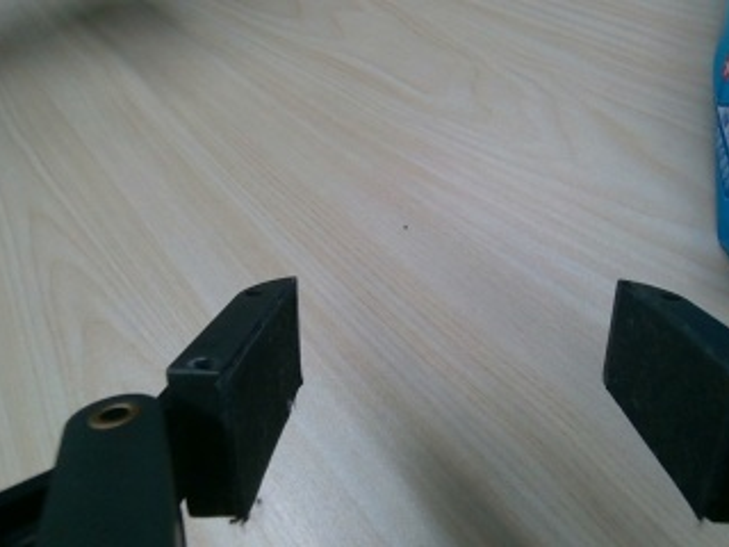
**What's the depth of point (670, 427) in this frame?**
7.4 centimetres

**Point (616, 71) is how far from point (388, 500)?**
17.4 centimetres

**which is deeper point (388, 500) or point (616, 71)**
point (616, 71)

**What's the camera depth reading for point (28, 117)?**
29.3 centimetres

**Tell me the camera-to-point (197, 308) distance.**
18.0 centimetres

